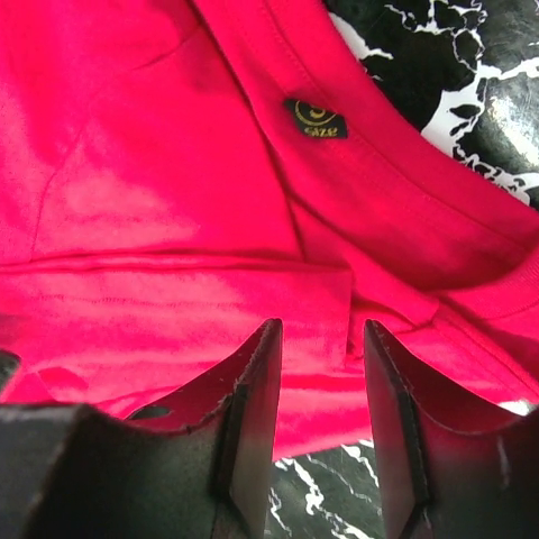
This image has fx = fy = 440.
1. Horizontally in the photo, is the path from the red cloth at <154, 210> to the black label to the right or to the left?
Right.
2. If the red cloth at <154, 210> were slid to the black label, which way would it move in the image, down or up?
Up.
